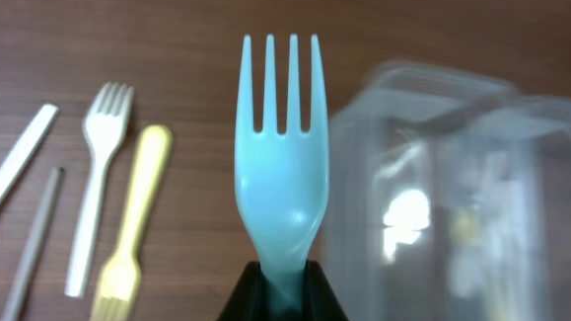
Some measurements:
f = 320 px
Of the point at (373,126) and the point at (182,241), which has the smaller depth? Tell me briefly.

The point at (182,241) is in front.

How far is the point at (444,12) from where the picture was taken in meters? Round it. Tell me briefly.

I'd estimate 0.37 m.

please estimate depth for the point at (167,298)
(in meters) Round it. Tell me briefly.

0.25 m, roughly.

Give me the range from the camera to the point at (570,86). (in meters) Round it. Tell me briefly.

0.42 m from the camera.

